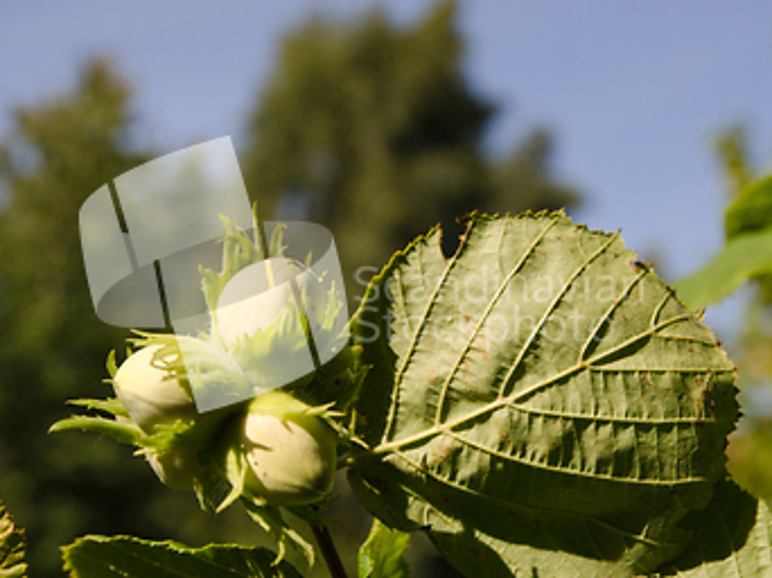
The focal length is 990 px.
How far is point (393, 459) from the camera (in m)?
0.175
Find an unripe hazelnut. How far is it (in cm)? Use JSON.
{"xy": [287, 452], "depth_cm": 15.7}
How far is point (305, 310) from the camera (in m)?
0.166
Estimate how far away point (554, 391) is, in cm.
17.2
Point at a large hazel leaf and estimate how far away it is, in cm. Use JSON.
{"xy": [536, 405], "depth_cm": 17.2}
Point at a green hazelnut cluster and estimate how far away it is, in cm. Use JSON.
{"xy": [242, 387], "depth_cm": 16.6}
